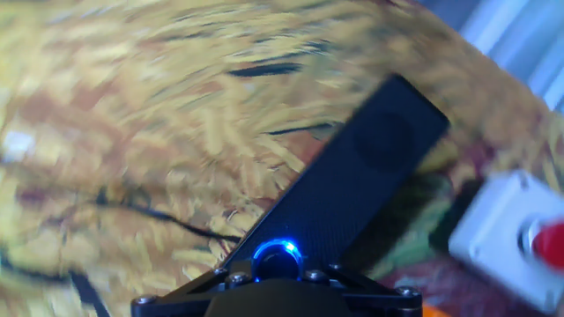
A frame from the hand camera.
### Could you estimate how far pixel (x=226, y=82) is from the camera?
around 329 mm

### does pixel (x=74, y=249) exceed 700 mm in distance from the camera
Write 1 for yes and 0 for no.
0

### How far is pixel (x=203, y=268) from me, looking through this camera?
around 313 mm

### Which one is farther, camera-wise: pixel (x=314, y=135) or pixel (x=439, y=112)?
pixel (x=314, y=135)

### Would you say pixel (x=20, y=163) lies more than 170 mm from where the camera is? Write 1 for yes and 0 for no.
1

### depth from camera for pixel (x=92, y=205)
around 311 mm

### I'd like to know the distance between pixel (x=20, y=163) and pixel (x=314, y=135).
around 232 mm

### Q: distance between pixel (x=226, y=82) and pixel (x=74, y=249)?
around 176 mm

